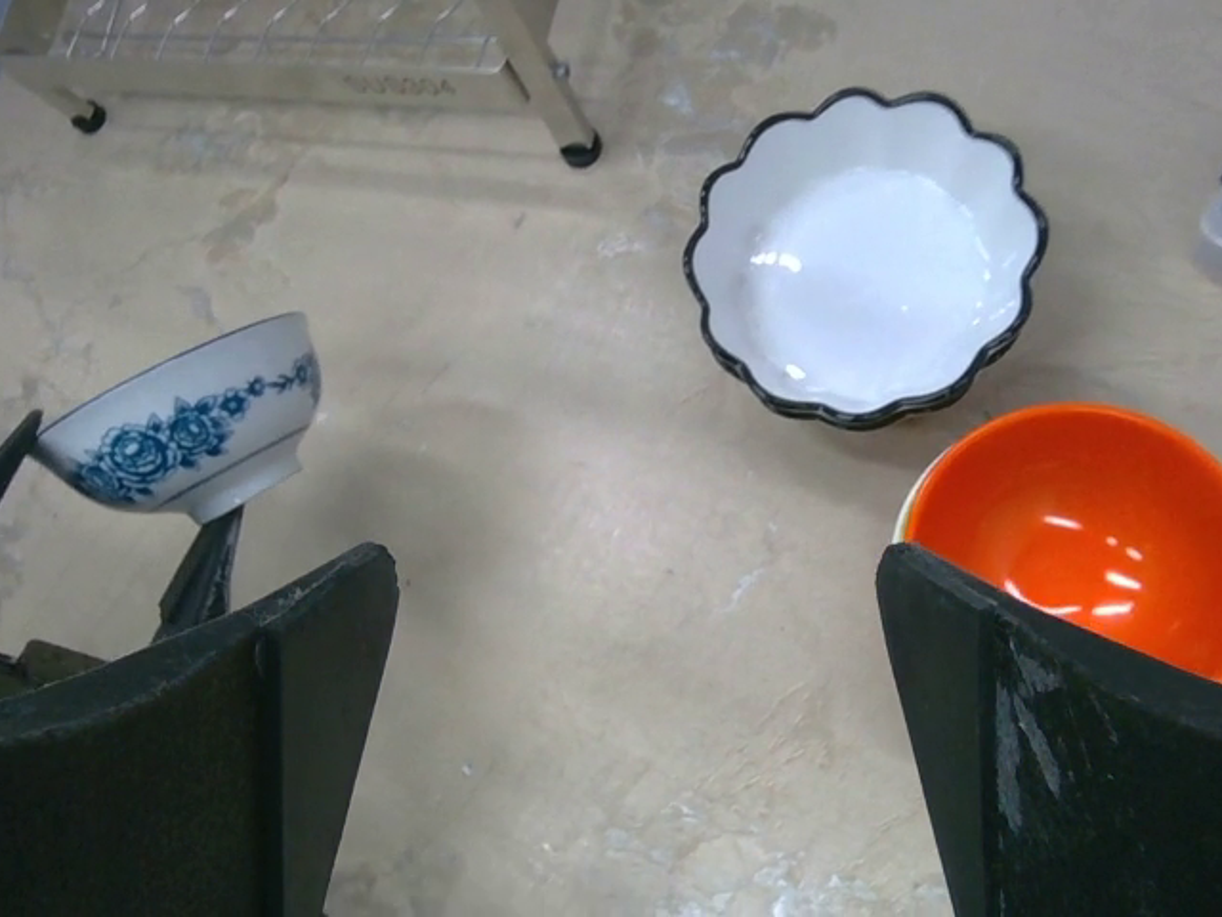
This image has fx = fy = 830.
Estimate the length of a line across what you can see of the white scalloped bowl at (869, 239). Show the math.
Real size: about 13.5 cm
Edge pixels: (704, 319), (1028, 198)
Apparent size = sqrt((1028 - 704)^2 + (319 - 198)^2) = 346 px
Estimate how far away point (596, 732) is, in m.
0.390
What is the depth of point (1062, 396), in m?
0.363
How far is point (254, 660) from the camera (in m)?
0.096
